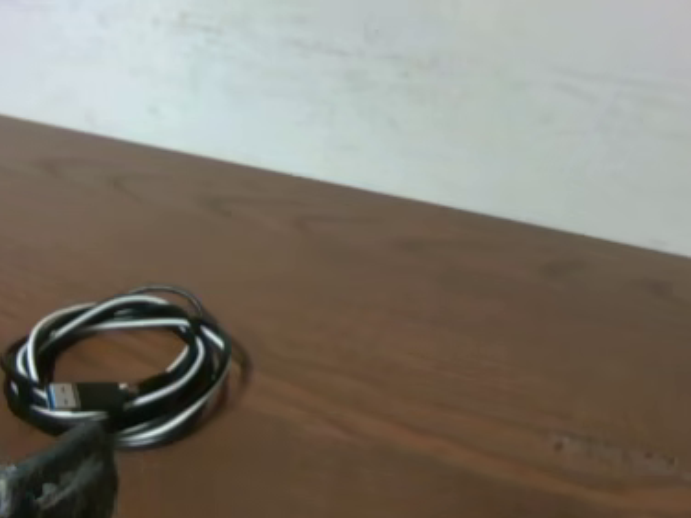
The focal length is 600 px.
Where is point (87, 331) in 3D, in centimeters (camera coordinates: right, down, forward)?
(-16.6, 4.7, 40.3)

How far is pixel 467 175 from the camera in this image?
606 millimetres

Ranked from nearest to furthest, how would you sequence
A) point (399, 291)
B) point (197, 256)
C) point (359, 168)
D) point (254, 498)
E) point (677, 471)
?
1. point (254, 498)
2. point (677, 471)
3. point (399, 291)
4. point (197, 256)
5. point (359, 168)

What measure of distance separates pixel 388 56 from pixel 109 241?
12.10 inches

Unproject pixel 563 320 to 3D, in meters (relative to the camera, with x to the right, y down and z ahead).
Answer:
(0.172, 0.049, 0.456)

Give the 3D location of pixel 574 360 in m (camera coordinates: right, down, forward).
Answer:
(0.164, 0.073, 0.412)

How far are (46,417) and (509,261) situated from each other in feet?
1.240

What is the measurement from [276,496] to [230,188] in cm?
39.4

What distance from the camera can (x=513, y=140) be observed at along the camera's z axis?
57.4 centimetres

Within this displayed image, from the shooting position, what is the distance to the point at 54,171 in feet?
2.116

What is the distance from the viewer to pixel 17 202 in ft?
1.889

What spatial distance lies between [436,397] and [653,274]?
28.5 cm

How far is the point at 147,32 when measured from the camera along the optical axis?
0.660 m

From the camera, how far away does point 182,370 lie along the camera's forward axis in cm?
35.7

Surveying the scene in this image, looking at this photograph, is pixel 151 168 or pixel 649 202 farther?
pixel 151 168

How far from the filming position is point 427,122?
596mm

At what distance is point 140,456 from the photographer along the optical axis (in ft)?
1.059

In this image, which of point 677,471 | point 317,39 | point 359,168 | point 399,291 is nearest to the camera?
point 677,471

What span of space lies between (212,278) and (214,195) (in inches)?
6.27

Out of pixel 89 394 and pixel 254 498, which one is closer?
pixel 254 498

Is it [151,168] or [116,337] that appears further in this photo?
[151,168]

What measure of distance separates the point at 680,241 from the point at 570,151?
5.62 inches

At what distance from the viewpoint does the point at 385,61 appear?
0.585m
